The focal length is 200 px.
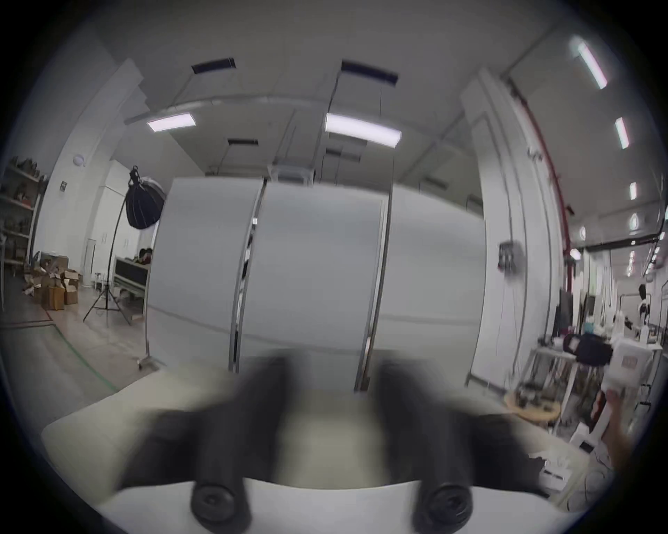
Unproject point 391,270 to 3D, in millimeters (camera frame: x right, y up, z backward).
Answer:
(450, -25, -1510)

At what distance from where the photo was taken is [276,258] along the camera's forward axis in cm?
142.7

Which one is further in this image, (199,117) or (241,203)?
(199,117)

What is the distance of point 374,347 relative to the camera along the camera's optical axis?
57.66 inches

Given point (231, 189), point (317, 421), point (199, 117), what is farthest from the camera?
point (199, 117)

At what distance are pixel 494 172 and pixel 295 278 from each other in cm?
336.3

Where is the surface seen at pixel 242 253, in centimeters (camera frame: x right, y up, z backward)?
(-69.6, 11.1, -139.3)

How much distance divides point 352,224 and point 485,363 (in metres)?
2.327

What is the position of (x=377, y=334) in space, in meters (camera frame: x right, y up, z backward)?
(0.338, -0.525, -1.473)

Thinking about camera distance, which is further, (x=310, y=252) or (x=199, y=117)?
(x=199, y=117)

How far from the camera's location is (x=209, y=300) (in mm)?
1338

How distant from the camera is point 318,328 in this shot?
1.444 metres

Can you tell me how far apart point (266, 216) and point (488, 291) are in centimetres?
280.6

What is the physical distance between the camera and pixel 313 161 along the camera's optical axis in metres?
4.039

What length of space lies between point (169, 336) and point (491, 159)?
4.846 metres

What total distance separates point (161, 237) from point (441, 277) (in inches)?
98.89

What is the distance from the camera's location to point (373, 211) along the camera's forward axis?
5.023ft

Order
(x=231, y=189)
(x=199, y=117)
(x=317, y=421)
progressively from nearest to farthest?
(x=317, y=421), (x=231, y=189), (x=199, y=117)

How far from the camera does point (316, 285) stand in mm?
1457

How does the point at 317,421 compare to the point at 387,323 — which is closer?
the point at 317,421

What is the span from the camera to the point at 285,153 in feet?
12.910

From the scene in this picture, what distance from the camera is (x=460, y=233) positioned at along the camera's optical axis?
1.627 m

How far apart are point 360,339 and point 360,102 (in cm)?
403.5
